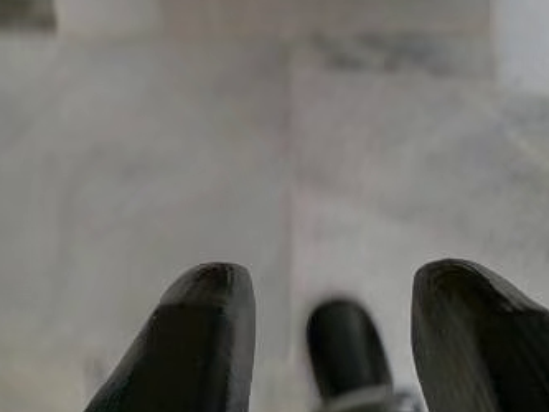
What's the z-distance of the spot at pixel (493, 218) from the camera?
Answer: 25.3 inches.
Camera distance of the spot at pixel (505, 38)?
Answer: 25.6 inches.
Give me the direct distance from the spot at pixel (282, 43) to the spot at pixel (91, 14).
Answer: 7.7 inches.
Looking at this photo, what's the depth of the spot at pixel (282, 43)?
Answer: 26.0 inches.
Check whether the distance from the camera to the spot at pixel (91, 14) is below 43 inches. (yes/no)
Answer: Yes.
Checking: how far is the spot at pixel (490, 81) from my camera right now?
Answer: 25.6 inches.
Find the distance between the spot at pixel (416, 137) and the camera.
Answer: 25.6 inches.
